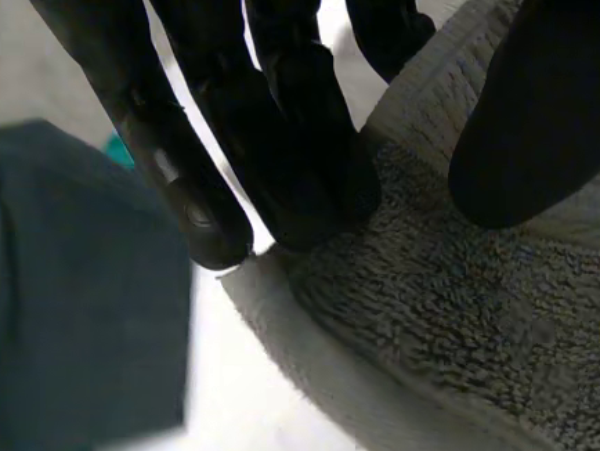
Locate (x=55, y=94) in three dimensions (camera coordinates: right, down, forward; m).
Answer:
(-0.278, -0.149, 0.662)

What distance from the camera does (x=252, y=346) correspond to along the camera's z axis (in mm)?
243

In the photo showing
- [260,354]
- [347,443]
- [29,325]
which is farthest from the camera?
[29,325]

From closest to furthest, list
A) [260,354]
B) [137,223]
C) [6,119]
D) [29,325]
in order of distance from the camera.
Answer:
[260,354], [29,325], [137,223], [6,119]

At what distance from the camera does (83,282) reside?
29.3 cm

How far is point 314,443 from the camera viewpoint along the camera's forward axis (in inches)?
7.33

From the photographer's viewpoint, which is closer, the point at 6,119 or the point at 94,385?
the point at 94,385

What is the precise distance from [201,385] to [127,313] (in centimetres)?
6.3

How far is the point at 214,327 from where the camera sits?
27.3cm

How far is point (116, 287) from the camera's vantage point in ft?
0.974

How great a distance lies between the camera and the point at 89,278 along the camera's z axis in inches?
11.62

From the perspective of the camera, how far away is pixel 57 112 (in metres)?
0.668

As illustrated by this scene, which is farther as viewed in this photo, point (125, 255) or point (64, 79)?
point (64, 79)

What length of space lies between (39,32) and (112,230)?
42.5 centimetres

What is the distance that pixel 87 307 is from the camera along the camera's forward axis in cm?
28.6

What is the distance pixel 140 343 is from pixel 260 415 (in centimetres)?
9.3

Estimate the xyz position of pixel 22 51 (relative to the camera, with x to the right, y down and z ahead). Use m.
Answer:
(-0.300, -0.188, 0.636)

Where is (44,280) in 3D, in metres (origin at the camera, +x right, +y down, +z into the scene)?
(-0.129, 0.028, 0.288)

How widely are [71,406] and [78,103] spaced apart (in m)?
0.490

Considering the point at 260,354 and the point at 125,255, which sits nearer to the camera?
the point at 260,354

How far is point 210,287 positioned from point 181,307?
0.019 m

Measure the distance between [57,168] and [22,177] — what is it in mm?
19

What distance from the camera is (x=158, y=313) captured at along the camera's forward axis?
11.49 inches
